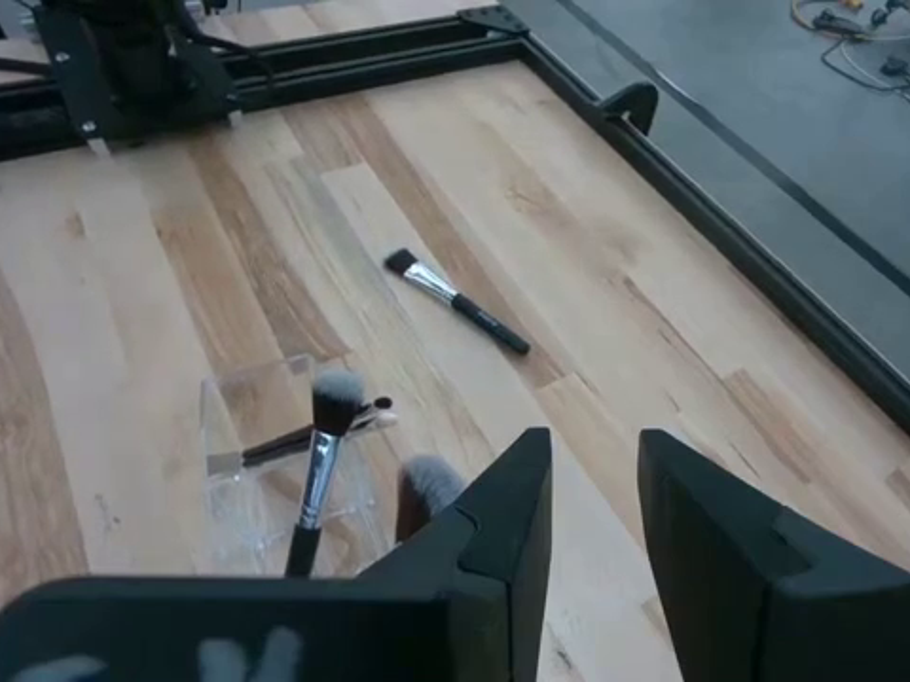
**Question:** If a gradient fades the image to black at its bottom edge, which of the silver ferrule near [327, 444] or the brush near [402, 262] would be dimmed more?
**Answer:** the silver ferrule

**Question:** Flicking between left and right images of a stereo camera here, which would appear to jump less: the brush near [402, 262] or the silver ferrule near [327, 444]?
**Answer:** the brush

